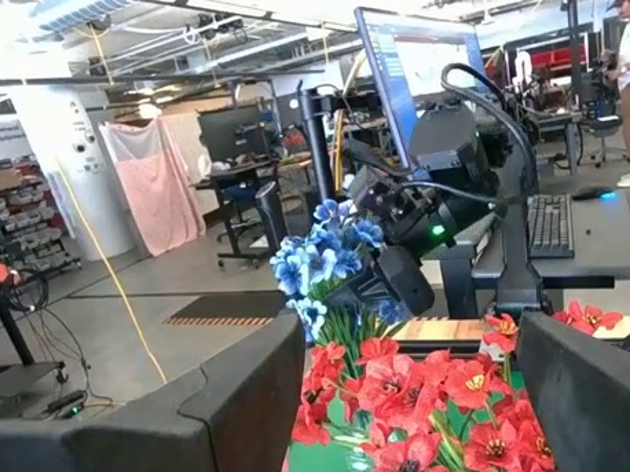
Query: What is the Euclidean distance from the gripper fingertips to the red flowers at pixel (409, 471)? Tell me briefly.
Result: About 12.0cm straight-line.
